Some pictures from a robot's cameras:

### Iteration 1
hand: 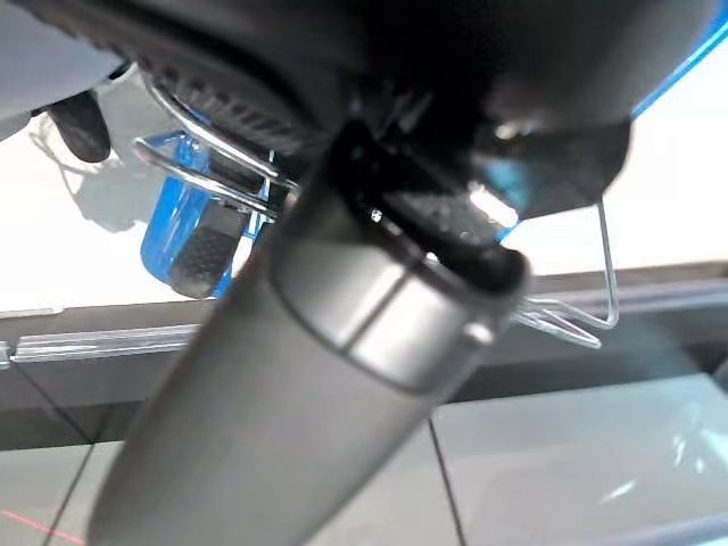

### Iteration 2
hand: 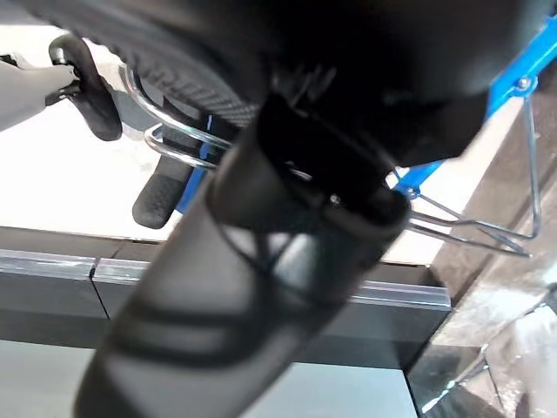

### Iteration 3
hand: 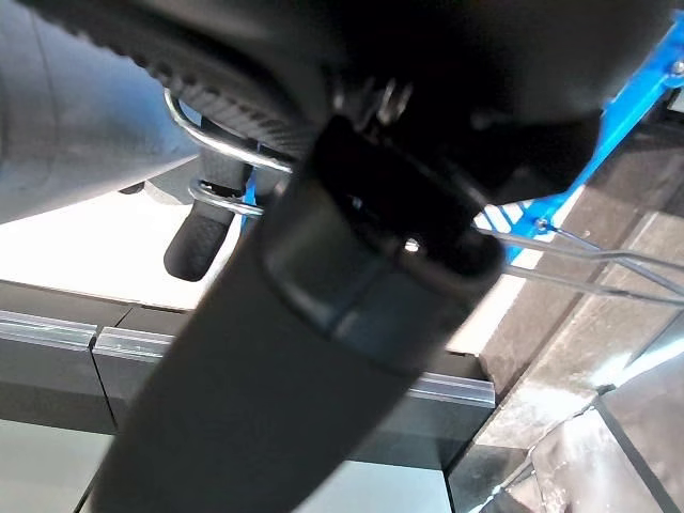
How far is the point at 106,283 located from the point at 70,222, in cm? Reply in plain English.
Approximately 13.6 centimetres.
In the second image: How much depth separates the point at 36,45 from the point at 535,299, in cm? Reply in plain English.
8.5 centimetres more distance.
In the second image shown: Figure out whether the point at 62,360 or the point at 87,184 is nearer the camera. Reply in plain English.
The closer one is the point at 87,184.
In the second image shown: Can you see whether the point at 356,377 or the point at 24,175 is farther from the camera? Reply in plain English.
The point at 356,377, I'd say.
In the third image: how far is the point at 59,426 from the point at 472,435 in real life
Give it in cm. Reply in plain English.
About 93.1 centimetres apart.
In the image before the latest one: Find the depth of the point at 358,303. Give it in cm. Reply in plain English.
Estimated at 57.4 centimetres.
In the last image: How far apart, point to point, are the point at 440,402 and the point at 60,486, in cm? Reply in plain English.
The distance is about 78.4 centimetres.
